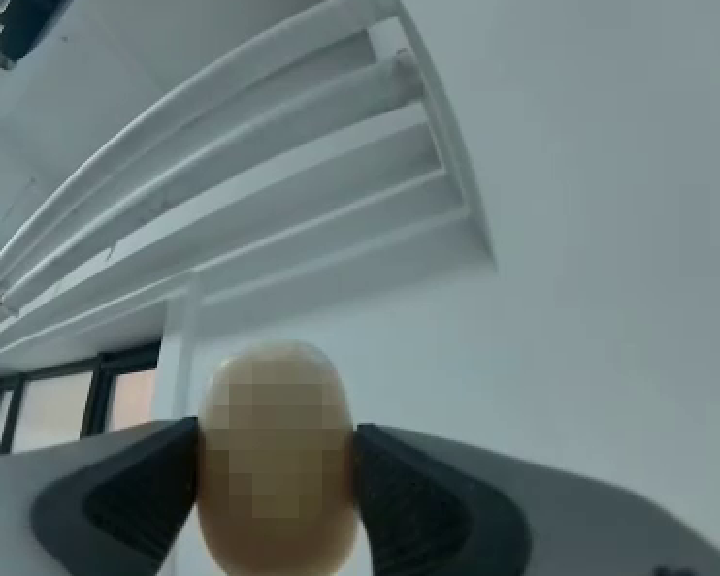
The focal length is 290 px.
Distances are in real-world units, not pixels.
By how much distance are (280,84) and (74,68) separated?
157.3 cm

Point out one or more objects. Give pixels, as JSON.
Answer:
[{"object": "soap", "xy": [276, 470]}]

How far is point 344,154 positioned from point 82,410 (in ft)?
6.533

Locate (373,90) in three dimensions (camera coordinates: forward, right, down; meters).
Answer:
(0.717, 0.061, -0.533)

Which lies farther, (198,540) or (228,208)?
(228,208)

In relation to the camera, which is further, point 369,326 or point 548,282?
point 369,326

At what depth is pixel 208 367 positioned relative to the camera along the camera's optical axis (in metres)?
0.812

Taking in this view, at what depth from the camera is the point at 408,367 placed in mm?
676

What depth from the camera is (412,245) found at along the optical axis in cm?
82.6

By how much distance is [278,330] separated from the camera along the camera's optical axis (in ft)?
2.667

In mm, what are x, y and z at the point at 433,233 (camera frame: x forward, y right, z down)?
(822, 207, -148)

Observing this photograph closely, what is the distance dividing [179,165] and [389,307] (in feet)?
2.543

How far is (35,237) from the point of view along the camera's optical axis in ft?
2.423

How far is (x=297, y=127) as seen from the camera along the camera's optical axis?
0.750 m

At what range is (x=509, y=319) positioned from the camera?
66.5 centimetres

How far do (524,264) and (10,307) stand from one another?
8.550 ft

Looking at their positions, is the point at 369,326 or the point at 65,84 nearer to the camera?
the point at 369,326

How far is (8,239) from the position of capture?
6.141ft
